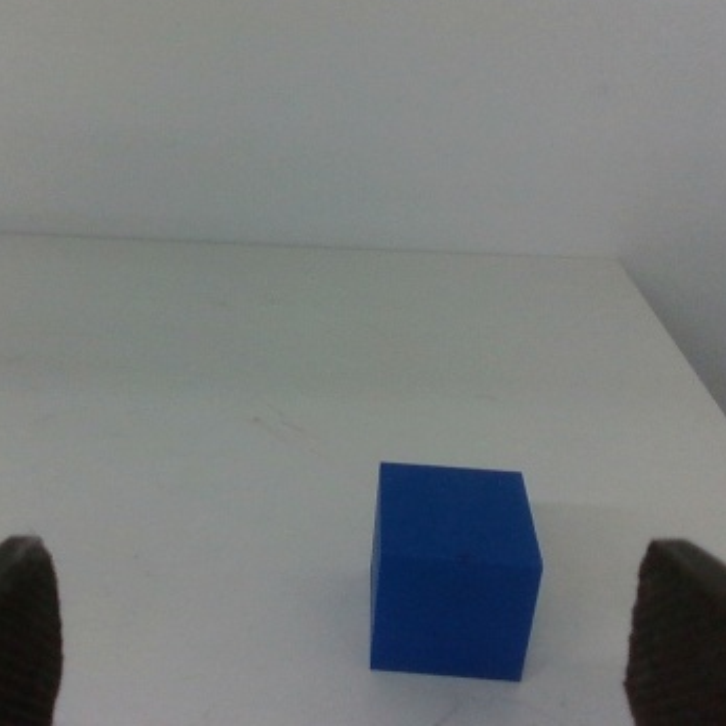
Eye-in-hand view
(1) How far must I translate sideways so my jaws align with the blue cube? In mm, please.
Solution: 41 right
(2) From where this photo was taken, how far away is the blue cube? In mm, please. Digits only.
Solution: 286
